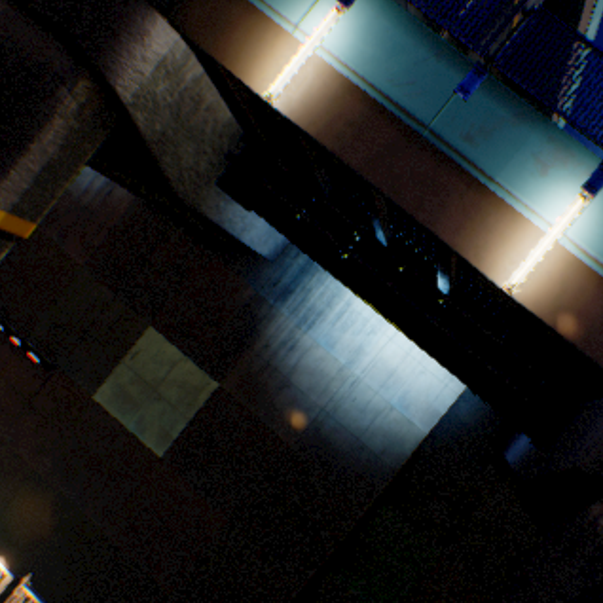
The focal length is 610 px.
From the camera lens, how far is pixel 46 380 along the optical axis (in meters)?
21.4

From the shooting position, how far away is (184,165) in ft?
44.4

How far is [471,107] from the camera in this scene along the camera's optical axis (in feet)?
32.3

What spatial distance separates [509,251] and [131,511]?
51.0ft

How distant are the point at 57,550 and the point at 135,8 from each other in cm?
1666

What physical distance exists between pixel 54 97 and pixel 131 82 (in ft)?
4.01

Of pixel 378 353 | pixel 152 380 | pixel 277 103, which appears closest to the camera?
pixel 277 103

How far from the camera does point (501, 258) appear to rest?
30.7ft

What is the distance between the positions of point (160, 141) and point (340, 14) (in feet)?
13.5

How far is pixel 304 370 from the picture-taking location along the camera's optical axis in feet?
62.6

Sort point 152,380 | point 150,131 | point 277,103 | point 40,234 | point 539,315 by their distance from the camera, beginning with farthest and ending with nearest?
point 40,234
point 152,380
point 150,131
point 277,103
point 539,315

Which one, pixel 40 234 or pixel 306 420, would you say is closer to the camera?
pixel 306 420

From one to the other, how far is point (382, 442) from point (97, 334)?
989cm

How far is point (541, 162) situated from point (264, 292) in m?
11.7

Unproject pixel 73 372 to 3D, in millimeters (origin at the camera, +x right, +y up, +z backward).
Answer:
(-7124, -2468, -21221)

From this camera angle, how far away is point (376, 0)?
416 inches

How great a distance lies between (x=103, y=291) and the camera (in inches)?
841

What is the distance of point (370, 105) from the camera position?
10.4 m

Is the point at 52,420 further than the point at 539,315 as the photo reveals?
Yes

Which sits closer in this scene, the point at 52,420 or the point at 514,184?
the point at 514,184

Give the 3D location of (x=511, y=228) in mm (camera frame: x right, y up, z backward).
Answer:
(3363, 1144, -9397)

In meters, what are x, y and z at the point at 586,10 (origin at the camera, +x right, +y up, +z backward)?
(14.40, 14.41, -30.19)

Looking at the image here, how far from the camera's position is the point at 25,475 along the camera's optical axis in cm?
2111
